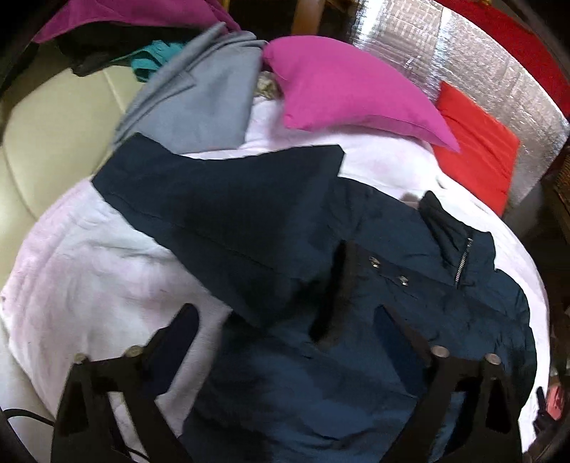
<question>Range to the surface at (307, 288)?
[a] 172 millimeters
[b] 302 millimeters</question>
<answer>a</answer>
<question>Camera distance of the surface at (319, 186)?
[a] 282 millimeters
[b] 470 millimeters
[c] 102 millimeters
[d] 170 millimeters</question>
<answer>d</answer>
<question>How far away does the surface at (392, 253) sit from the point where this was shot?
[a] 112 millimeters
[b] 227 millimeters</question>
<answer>b</answer>
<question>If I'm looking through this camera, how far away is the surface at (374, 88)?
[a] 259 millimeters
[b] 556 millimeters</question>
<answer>a</answer>
